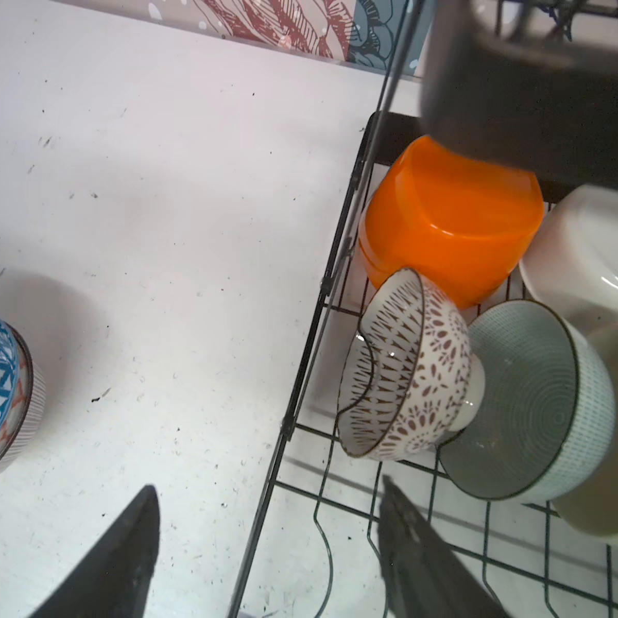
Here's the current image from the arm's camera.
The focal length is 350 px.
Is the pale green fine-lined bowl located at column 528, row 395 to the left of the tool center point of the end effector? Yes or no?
No
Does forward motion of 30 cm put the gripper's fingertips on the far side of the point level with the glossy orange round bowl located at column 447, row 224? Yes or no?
Yes
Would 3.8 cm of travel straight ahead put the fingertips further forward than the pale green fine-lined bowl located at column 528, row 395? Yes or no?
No
